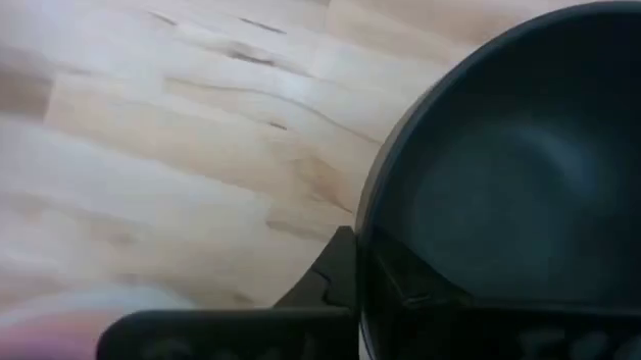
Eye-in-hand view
the dark bowl @ [503, 169] observed depth: 139 millimetres
the spot at [130, 207] or the spot at [453, 173] in front: The spot at [453, 173]
distance from the spot at [407, 21] to the spot at [453, 173]: 123 millimetres
depth difference (the spot at [276, 41] farther than the spot at [365, 257]): 123 millimetres
measured depth of the spot at [310, 213]: 220 millimetres
the spot at [338, 67] observed depth: 211 millimetres
depth to the spot at [407, 21]: 210 millimetres
